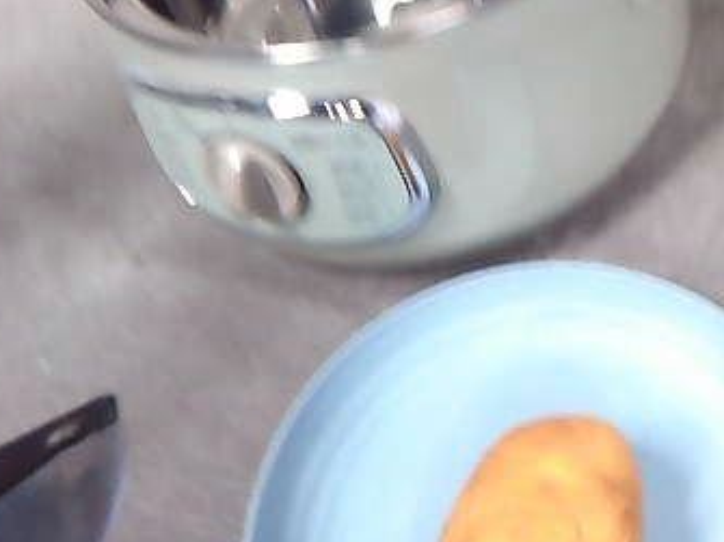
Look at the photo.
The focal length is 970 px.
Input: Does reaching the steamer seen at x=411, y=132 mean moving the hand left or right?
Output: left
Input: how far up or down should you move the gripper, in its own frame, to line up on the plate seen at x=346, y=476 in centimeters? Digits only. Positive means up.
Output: -14.0
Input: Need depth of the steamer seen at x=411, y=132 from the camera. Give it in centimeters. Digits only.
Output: 33.6
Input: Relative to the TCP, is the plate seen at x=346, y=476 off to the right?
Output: no
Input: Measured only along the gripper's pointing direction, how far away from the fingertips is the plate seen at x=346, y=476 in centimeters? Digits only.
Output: 18.6
